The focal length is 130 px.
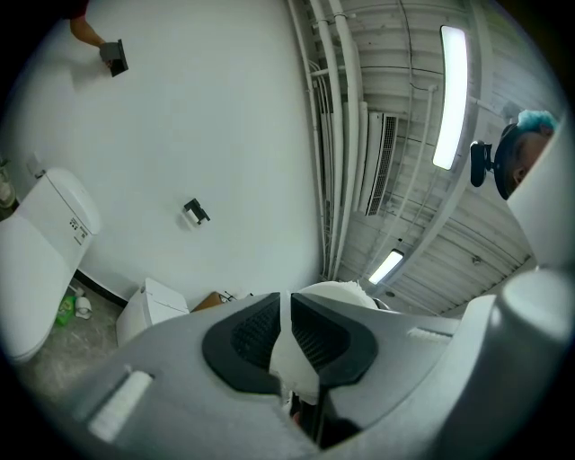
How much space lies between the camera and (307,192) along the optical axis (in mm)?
1950

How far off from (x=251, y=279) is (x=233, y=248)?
0.668 m

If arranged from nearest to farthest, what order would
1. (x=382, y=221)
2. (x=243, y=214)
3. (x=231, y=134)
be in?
(x=231, y=134)
(x=243, y=214)
(x=382, y=221)

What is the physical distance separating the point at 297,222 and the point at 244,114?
60.60 inches

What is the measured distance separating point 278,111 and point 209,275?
1791 mm

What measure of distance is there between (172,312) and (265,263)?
4.311ft

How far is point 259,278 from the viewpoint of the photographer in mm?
1948

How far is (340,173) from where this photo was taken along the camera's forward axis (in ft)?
5.337

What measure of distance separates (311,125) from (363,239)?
2.281 meters

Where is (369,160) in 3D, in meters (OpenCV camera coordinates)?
(0.979, -0.825, 1.365)

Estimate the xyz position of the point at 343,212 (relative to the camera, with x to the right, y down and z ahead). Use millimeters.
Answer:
(884, -269, 2028)

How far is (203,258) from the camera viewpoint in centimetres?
116.5

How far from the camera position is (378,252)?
2.176 m

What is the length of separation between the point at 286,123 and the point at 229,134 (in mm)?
631

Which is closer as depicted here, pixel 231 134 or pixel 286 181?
pixel 231 134

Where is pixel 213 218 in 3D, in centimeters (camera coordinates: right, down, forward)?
(-64.5, -9.5, 109.7)

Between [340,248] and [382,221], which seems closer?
[382,221]

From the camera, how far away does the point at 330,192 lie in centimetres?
207.0

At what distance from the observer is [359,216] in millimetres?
2292

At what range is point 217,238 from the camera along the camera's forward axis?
120.7 cm

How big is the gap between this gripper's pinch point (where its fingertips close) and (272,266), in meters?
2.044

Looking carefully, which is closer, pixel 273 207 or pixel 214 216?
pixel 214 216

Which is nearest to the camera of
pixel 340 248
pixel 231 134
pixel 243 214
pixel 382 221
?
pixel 231 134

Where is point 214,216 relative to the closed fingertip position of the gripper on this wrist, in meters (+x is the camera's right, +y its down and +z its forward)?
(-0.645, -0.164, 0.988)

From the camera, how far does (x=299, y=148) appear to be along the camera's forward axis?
1.466 metres

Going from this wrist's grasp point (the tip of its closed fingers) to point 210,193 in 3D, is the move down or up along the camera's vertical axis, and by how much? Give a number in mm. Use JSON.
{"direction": "up", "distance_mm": 346}

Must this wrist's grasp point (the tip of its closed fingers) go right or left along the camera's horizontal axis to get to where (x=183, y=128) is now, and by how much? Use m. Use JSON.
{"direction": "left", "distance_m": 0.695}
